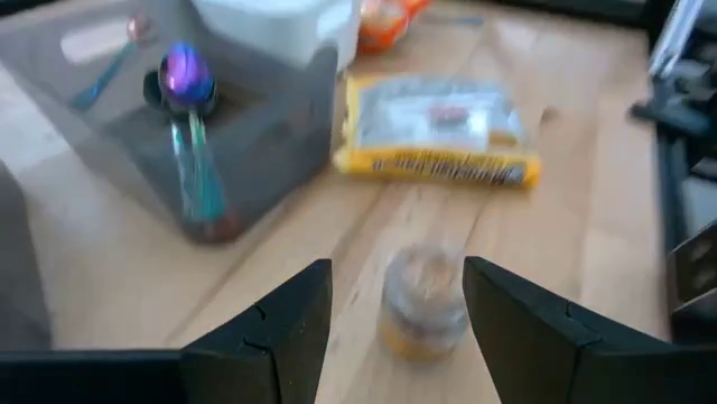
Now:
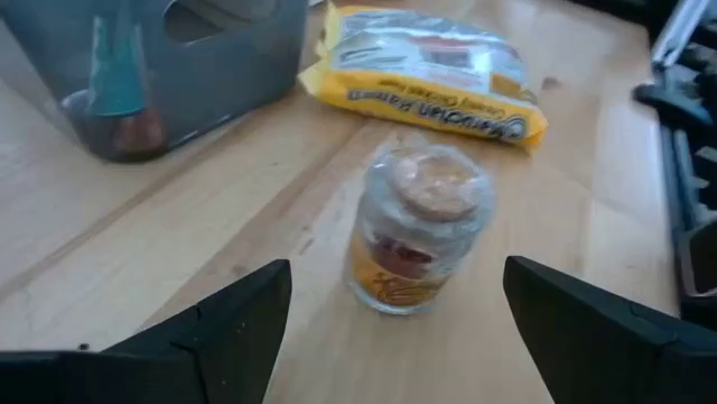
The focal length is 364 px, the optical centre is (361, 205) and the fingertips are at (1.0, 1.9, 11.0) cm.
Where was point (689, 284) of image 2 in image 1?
[675, 297]
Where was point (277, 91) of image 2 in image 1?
[314, 168]
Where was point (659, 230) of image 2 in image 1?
[651, 249]
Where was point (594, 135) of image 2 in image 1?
[590, 162]
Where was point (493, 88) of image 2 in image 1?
[491, 143]
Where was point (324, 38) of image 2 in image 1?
[347, 116]
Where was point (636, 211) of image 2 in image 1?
[629, 233]
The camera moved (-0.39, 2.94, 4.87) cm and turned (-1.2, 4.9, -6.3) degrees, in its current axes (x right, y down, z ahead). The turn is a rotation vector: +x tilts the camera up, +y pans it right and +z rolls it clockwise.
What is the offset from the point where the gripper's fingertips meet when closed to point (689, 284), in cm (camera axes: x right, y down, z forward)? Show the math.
Same point in image 1: (675, 297)
Lens distortion: small
Without the rotation = (675, 297) rotated by (1.2, -4.9, 6.3) degrees = (612, 313)
Disparity in x = 612 - 689 = -77 px
Pixels from centre = 612 - 361 = 251 px
Depth = (focal length × move right - pixels from centre × move ahead) / disparity = (364 × (-0.39) - 251 × 4.87) / (-77) = (-141.96 - 1222.37) / (-77) = -1364.33 / (-77) = 17.7 cm
Right of the camera ≈ 16.2 cm
Down from the camera ≈ 3.9 cm
From the fingertips = (right, down, depth) - fingertips = (16.2, 3.9, 17.7) - (1.0, 1.9, 11.0) = (15.2, 2.0, 6.7) cm
Between the fingers? no
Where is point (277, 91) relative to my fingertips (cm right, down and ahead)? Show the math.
Same point in image 1: (314, 168)
Lens distortion: small
Without the rotation = (314, 168) rotated by (1.2, -4.9, 6.3) degrees = (287, 153)
Disparity in y = 153 - 91 = 62 px
Pixels from centre = 153 - 205 = -52 px
Depth = (focal length × move down - pixels from centre × move ahead) / disparity = (364 × 2.94 - (-52) × 4.87) / 62 = (1070.16 - (-253.24)) / 62 = 1323.4 / 62 = 21.3 cm
Right of the camera = (x - centre x) × depth / focal length = (277 - 361) × 21.3 / 364 = -4.9 cm
Down from the camera = (y - centre y) × depth / focal length = (91 - 205) × 21.3 / 364 = -6.7 cm
From the fingertips = (right, down, depth) - fingertips = (-4.9, -6.7, 21.3) - (1.0, 1.9, 11.0) = (-5.9, -8.6, 10.3) cm
Between the fingers? no
